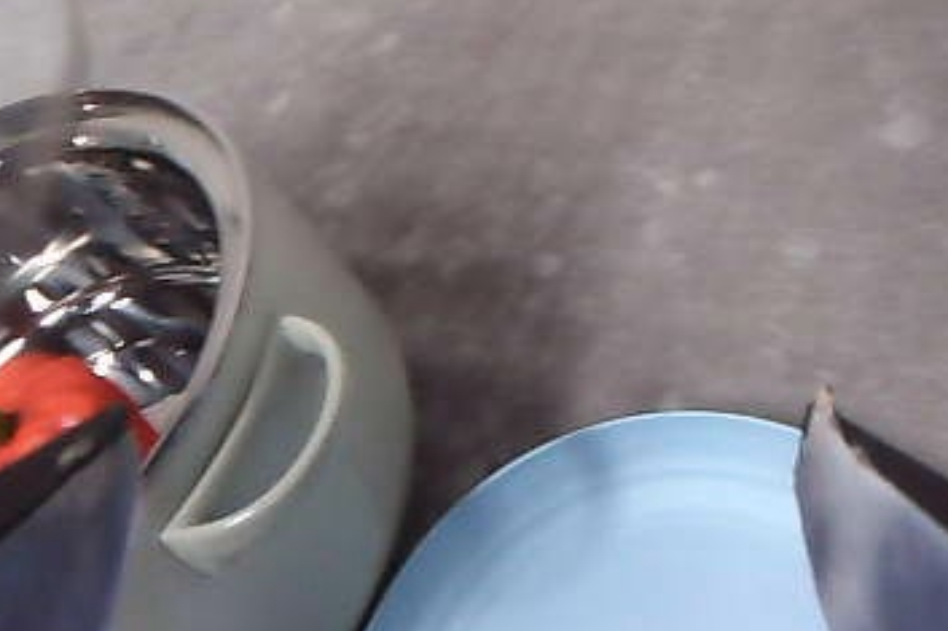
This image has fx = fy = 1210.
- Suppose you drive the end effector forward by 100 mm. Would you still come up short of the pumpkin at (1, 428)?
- Yes
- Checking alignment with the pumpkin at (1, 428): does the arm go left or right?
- Left
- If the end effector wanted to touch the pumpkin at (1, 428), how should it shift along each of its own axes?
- 149 mm to the left, 134 mm down and 220 mm forward
